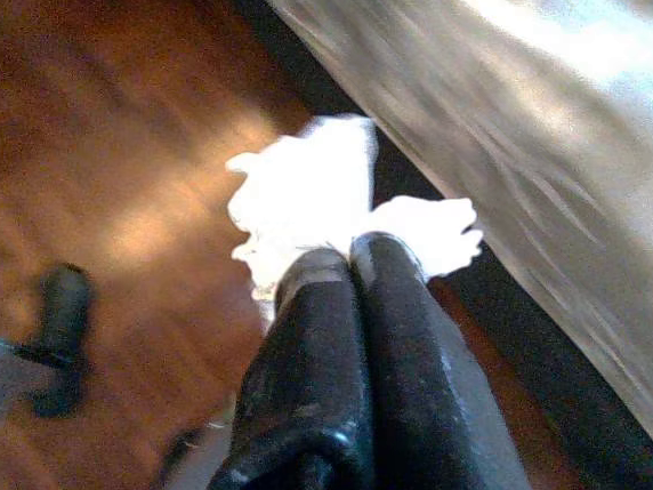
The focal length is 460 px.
1. Pixel (545,65) — depth, in millimetres?
275
2. Tell me: pixel (341,290) or the bed at (538,111), which is nearer the camera?
pixel (341,290)
3. How far does the crumpled white tissue at (311,195) lie from the point of view of this shot, in millimetres?
112
4. Depth of pixel (332,19) from the viewer, in millimetres?
420
5. Please tell me the depth of pixel (354,233) as seen from the camera. Measure in millimetres.
100
6. Tell me the distance from the camera to pixel (405,95). Measure in millimetres.
395
7. Give the 3D distance separating the bed at (538,111) and the crumpled white tissue at (311,195). Measure in millimetres.
236
8. What distance separates pixel (335,183) from the camera, in millimetres?
114
